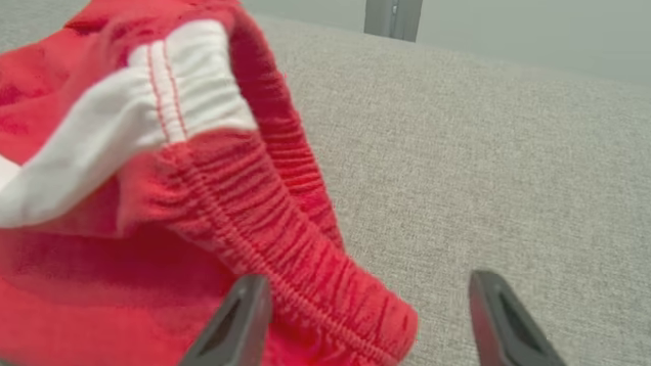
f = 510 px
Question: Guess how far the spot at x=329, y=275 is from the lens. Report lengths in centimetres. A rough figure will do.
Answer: approximately 12 cm

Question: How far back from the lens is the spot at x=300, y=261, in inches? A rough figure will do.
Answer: approximately 5 in

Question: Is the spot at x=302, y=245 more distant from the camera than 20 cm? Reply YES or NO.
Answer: NO

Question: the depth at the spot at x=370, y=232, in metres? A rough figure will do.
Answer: approximately 0.21 m

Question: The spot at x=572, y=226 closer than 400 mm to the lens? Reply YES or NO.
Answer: YES

